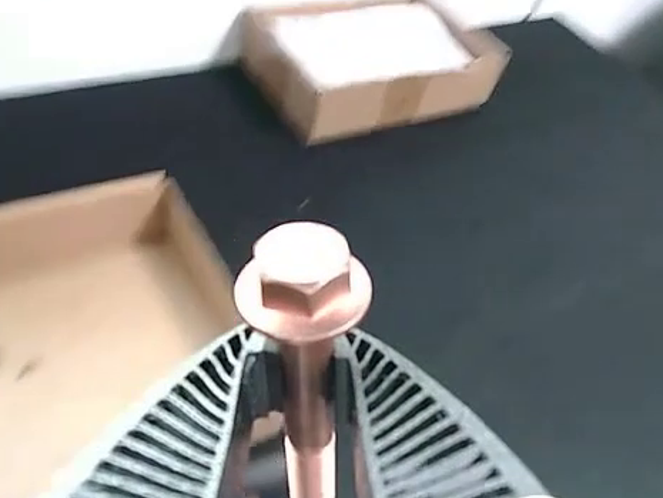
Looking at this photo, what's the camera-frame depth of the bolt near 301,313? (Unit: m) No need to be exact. 0.11
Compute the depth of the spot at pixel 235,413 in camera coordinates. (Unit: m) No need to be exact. 0.10
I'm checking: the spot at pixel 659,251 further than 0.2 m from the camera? yes
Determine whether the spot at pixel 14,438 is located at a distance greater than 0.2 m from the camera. yes
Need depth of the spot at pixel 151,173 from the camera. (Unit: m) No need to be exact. 0.43
